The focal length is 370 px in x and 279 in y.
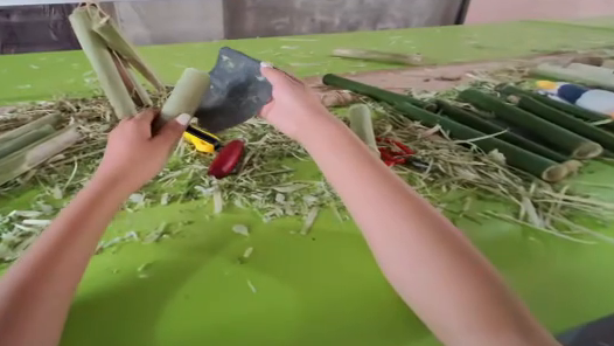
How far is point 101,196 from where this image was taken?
0.936 ft

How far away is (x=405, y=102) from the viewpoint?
680mm

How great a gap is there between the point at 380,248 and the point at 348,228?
62 millimetres

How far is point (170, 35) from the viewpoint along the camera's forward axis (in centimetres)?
169.1

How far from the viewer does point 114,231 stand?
1.207 feet

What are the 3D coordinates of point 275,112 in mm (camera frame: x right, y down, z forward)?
(-32, -84, 390)

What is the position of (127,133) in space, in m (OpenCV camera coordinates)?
(-0.165, -0.045, 0.323)

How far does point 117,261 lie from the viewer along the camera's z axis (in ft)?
1.09

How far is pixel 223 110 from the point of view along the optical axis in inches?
16.33

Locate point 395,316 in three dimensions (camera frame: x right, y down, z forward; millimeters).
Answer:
(65, 146, 363)

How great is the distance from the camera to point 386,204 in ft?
1.10

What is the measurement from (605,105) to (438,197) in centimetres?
44.4

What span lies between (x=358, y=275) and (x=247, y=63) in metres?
0.30

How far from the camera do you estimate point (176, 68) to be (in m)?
0.93

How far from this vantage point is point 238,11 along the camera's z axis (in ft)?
6.81
